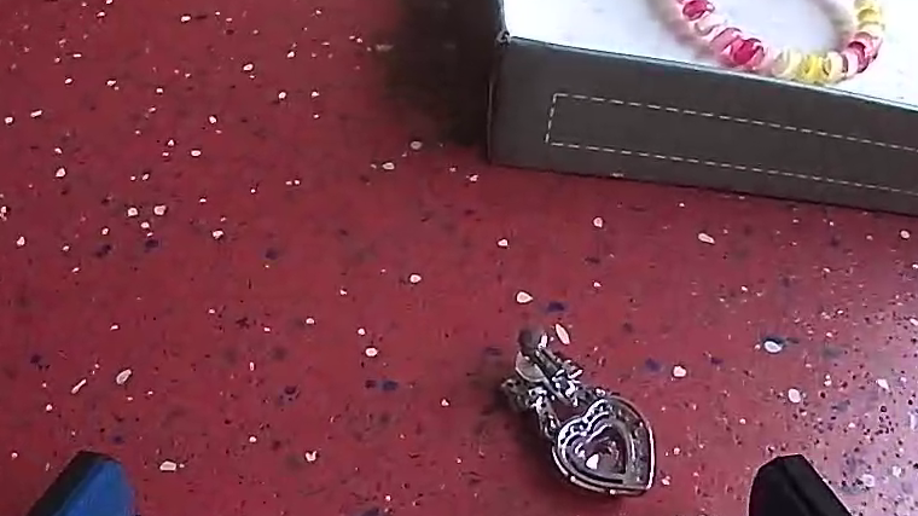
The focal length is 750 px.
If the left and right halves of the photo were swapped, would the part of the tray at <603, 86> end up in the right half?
no
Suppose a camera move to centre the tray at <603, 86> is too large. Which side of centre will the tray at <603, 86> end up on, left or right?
left
